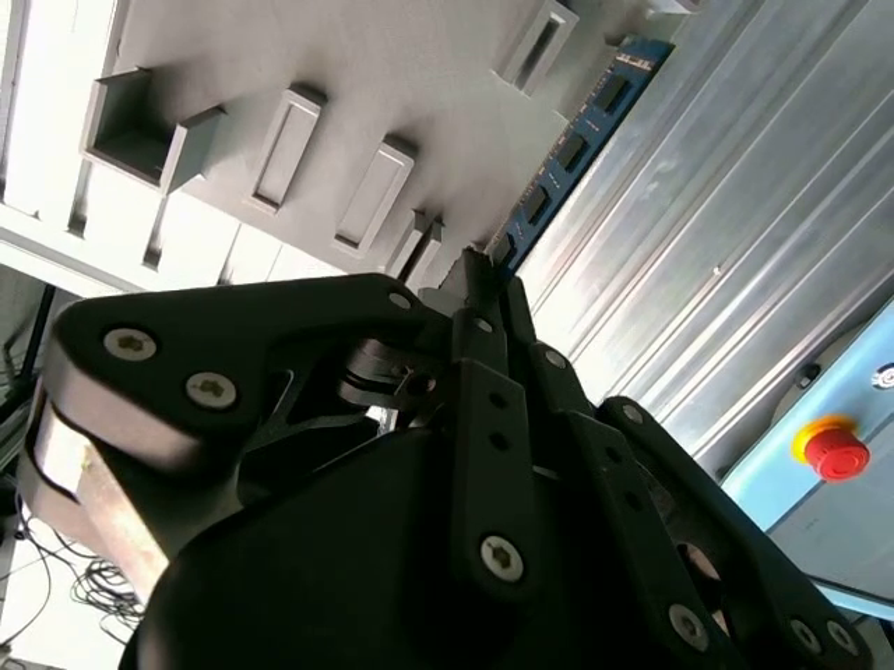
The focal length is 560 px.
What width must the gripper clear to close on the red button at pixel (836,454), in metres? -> 0.031 metres.
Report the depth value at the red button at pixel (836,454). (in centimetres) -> 29.7 centimetres.
